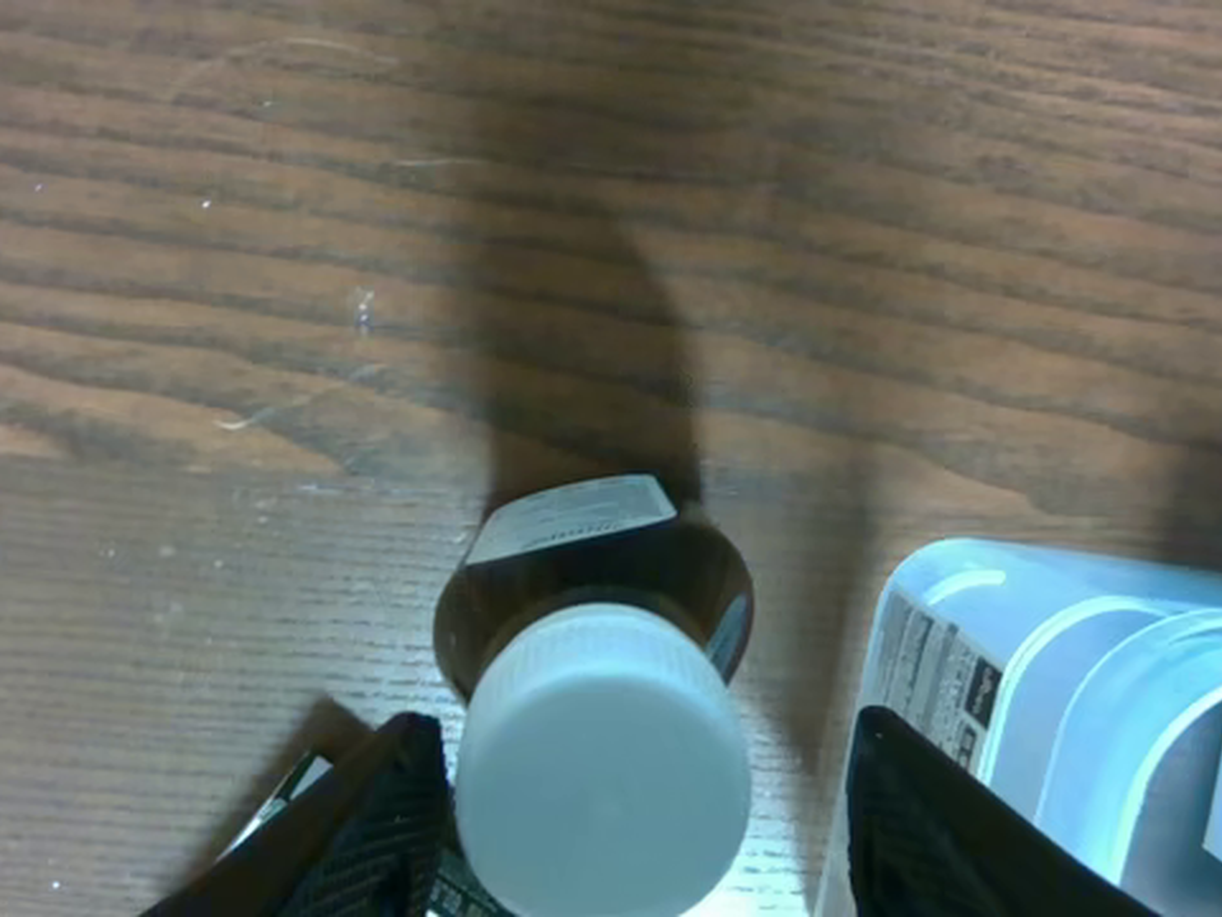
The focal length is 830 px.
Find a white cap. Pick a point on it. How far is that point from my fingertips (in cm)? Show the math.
Where the fingertips would meet: pixel (616, 753), depth ≈ 9.5 cm
White cap: pixel (604, 750), depth ≈ 7.8 cm
Forward = object depth − fingertip depth = 7.8 − 9.5 = -1.7 cm
Right of the fingertips ≈ -0.1 cm
Down from the fingertips ≈ -0.6 cm
Straight-line distance = √(forward² + right² + down²) = √((-1.7)² + (-0.1)² + (-0.6)²) = 1.8 cm
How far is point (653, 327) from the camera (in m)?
0.185
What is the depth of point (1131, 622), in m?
0.110
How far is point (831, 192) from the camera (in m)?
0.184
